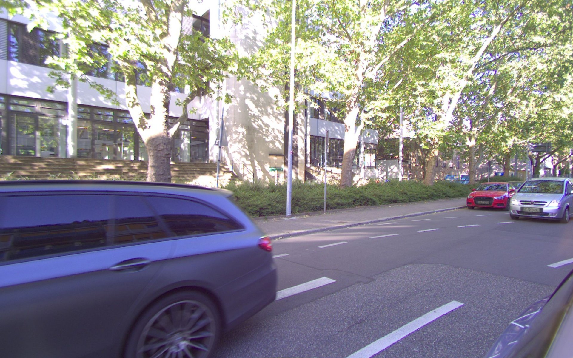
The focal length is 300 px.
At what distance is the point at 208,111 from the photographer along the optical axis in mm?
21044

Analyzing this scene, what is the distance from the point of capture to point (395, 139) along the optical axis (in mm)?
49918

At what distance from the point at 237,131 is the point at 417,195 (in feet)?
37.9

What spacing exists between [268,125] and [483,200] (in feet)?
42.9

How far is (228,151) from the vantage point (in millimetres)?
19151

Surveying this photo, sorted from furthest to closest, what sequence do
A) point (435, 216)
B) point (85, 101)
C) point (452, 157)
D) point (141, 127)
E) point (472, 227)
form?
point (452, 157)
point (85, 101)
point (435, 216)
point (472, 227)
point (141, 127)

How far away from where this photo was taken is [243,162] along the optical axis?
1912 cm

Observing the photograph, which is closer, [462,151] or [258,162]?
[258,162]

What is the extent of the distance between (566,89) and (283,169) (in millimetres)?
24178

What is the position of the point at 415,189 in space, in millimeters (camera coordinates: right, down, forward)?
(8001, 804, 17805)

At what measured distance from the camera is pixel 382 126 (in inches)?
1607

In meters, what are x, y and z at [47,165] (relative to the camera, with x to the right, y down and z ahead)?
(-10.10, -0.41, 12.74)

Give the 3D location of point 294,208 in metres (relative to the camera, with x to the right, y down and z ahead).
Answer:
(0.44, 1.22, 11.24)

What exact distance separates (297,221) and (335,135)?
77.2ft

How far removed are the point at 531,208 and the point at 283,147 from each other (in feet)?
45.9

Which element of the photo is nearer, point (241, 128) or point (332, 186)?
point (332, 186)

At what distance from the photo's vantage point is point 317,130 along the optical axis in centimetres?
3031

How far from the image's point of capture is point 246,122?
19.2 metres

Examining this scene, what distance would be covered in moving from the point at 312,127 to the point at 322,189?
17.4 metres

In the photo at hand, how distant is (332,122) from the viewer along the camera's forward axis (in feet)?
104

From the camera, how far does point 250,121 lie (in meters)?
19.3

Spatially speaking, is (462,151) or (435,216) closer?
(435,216)

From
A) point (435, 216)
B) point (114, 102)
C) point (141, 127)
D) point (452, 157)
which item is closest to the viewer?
point (141, 127)
